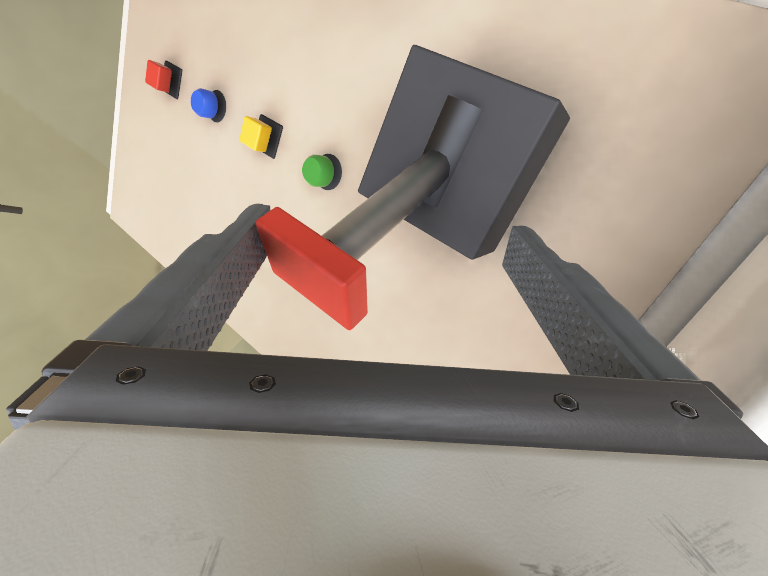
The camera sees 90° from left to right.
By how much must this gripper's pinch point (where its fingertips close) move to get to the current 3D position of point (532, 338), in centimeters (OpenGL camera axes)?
(10.2, -6.4, -6.6)

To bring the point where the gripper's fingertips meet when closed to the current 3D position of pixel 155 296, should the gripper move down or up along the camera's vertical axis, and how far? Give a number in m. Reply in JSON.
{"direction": "down", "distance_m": 0.030}

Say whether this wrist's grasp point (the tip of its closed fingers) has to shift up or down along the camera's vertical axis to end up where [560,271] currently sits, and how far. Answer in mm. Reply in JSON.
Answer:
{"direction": "down", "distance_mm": 21}

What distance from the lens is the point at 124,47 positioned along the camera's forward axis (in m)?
0.46

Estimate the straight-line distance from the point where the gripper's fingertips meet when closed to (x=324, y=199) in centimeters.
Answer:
15.9

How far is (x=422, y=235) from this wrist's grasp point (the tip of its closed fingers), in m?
0.10

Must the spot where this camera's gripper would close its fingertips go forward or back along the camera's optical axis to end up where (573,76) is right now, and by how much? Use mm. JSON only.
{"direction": "forward", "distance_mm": 25}

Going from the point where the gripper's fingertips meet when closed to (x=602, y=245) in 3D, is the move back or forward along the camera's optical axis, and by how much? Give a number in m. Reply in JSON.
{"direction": "forward", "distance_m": 0.033}

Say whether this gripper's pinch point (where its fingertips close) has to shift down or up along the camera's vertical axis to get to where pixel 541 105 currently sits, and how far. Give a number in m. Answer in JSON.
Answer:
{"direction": "up", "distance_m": 0.061}

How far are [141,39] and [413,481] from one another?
0.57m

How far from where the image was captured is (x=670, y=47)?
206 mm

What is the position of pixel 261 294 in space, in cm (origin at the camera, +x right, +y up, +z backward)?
(-13.2, -0.7, -41.3)

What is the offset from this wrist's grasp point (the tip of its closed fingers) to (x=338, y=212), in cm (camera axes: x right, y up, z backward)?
(-4.4, 3.9, -13.3)

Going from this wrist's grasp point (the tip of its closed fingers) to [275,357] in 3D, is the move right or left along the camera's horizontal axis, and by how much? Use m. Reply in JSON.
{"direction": "left", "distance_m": 0.026}

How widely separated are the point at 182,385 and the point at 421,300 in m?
0.25

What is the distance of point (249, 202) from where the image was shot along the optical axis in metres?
0.40

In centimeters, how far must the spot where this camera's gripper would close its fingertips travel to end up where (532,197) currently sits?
11.2

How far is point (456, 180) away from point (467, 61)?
4.13 inches

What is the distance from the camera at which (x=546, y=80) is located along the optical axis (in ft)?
0.78

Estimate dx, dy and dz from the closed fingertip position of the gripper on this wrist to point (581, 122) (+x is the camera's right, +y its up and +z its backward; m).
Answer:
(0.116, 0.073, -0.027)
